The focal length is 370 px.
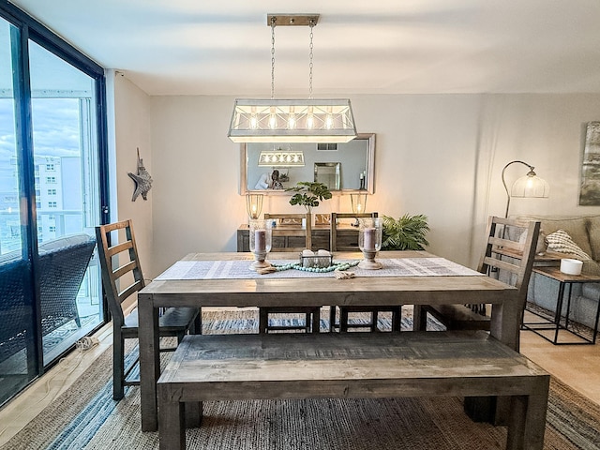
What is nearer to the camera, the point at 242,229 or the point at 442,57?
the point at 442,57

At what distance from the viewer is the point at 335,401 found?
2.06m

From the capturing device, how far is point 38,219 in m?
2.35

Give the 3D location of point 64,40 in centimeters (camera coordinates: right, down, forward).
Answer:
(-166, -130, 259)

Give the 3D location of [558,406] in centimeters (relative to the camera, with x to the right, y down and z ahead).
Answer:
(142, 100, 202)

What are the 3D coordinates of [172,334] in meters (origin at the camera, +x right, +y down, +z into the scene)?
(-0.67, 0.58, 1.94)

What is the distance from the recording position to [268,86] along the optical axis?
389cm

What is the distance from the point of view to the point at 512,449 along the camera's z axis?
59.7 inches

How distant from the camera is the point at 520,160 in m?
4.23

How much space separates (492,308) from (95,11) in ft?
9.09

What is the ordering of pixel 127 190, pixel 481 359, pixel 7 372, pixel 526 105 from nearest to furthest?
pixel 481 359 < pixel 7 372 < pixel 127 190 < pixel 526 105

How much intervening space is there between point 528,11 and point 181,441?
112 inches

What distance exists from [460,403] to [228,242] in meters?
2.95

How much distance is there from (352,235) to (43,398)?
9.13 feet

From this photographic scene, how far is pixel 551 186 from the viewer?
427 cm

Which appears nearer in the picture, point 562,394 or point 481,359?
point 481,359

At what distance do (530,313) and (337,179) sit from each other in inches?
92.2

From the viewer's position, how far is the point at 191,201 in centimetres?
427

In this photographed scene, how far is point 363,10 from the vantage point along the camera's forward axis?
83.9 inches

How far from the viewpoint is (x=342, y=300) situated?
5.55 feet

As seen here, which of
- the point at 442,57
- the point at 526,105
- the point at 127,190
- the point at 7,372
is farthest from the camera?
the point at 526,105

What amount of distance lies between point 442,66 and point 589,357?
252cm

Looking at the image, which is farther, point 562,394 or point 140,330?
point 562,394
